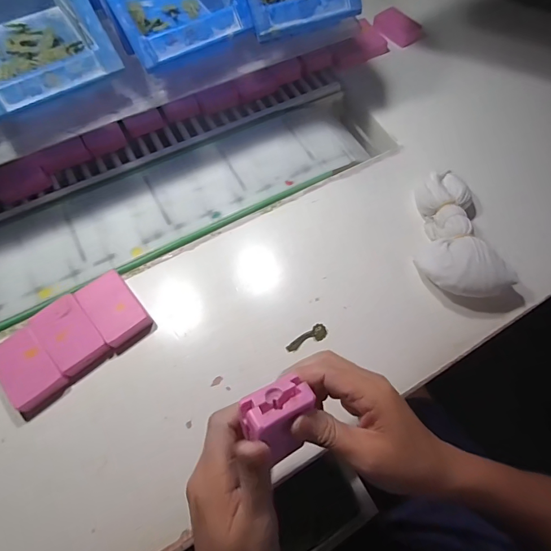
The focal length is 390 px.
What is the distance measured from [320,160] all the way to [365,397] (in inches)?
12.55

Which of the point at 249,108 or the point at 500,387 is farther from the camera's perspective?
the point at 500,387

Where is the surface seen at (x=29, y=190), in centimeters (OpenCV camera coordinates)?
(-28.4, -10.1, 48.8)

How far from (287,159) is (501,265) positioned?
0.28 m

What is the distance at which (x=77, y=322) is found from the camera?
15.96 inches

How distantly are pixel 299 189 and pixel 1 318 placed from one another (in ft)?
1.11

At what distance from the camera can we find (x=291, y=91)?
549mm

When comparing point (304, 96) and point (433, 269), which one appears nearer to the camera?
point (433, 269)

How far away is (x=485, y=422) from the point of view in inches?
40.77

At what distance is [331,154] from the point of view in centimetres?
49.1

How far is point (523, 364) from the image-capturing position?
998 millimetres

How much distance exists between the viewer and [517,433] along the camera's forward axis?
3.289ft

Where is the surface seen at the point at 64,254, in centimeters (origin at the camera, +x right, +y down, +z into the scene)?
(-22.3, -2.4, 44.6)

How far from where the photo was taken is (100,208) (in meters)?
0.47

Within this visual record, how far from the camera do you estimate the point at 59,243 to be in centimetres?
45.3

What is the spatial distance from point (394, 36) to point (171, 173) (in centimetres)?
40.4

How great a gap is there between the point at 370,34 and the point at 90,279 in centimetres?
53.2

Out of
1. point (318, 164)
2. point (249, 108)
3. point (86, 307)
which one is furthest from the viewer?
point (249, 108)

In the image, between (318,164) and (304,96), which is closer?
(318,164)

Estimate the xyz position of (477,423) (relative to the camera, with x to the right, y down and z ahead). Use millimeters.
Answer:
(570, 412, 1044)

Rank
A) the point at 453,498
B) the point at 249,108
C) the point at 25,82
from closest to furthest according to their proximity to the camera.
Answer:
the point at 453,498 → the point at 25,82 → the point at 249,108

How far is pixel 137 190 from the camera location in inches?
18.86

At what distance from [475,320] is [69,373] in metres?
0.40
